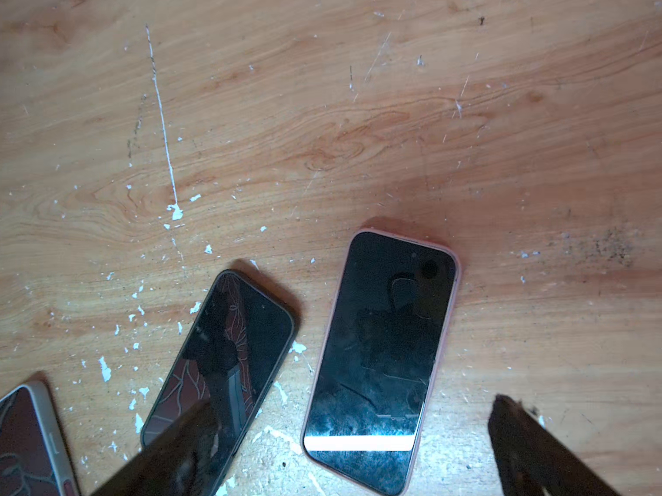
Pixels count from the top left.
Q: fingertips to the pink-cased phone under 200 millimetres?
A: Yes.
